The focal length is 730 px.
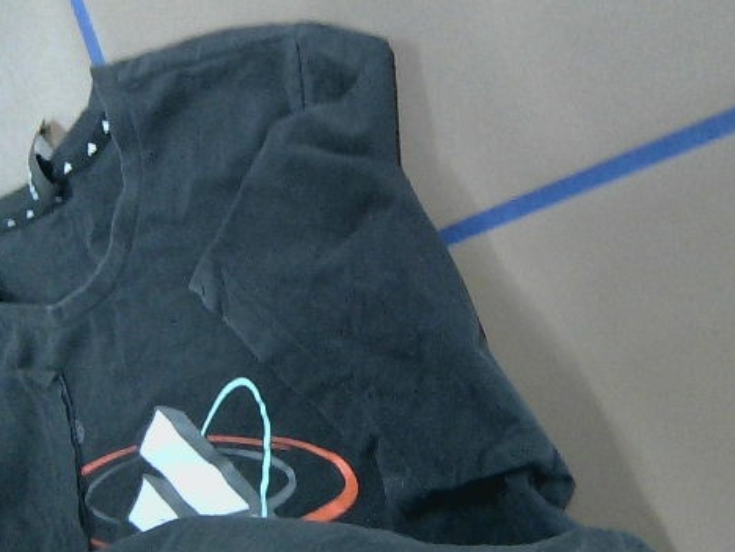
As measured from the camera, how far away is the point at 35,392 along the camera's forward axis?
1.665 ft

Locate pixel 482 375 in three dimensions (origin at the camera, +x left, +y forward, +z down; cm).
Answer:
(-5.8, 36.2, 5.0)

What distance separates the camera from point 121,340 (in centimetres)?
46.3

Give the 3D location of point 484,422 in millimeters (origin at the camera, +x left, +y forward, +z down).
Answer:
(-59, 363, 74)

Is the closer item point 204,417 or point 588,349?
point 588,349

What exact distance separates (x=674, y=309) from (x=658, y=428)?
5.6 cm

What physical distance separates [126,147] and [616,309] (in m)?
0.294

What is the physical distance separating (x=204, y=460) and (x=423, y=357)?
6.22 inches

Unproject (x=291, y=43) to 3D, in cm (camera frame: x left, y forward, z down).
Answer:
(4.0, 38.6, -12.2)

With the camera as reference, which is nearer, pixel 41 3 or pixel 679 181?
pixel 679 181

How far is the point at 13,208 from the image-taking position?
49.4 centimetres

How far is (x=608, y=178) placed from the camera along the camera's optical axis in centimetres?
32.7

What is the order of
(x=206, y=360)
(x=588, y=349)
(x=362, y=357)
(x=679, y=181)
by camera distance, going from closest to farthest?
(x=679, y=181) < (x=588, y=349) < (x=362, y=357) < (x=206, y=360)

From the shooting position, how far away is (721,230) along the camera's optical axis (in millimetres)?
307

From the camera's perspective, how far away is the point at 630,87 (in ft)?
1.045

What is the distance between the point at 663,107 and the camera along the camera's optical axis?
0.313 metres

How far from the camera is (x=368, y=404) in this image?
38.7 centimetres

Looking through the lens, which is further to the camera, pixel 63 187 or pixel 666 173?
pixel 63 187

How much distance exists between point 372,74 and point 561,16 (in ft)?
0.310

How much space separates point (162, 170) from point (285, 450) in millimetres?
178

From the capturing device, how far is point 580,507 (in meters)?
0.348

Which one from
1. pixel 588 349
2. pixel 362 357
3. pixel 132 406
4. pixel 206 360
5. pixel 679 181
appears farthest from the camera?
pixel 132 406

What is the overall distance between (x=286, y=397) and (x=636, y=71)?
0.246m
